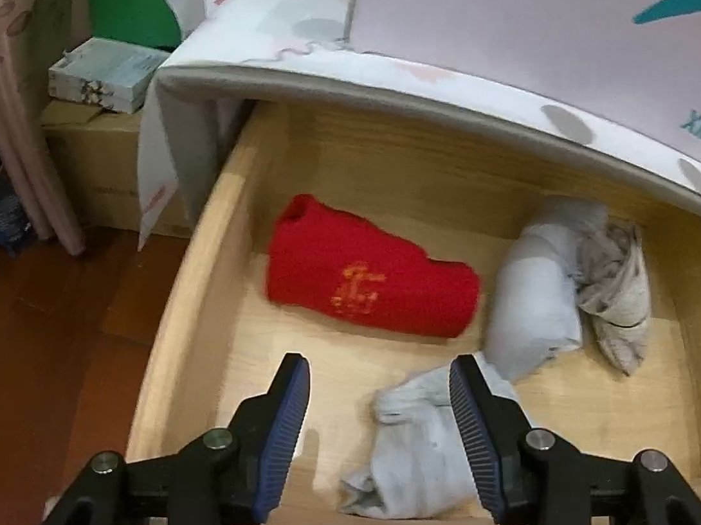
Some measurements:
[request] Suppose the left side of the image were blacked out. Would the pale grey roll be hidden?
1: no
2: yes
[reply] 1
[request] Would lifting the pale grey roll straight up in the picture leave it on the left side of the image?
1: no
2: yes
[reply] 1
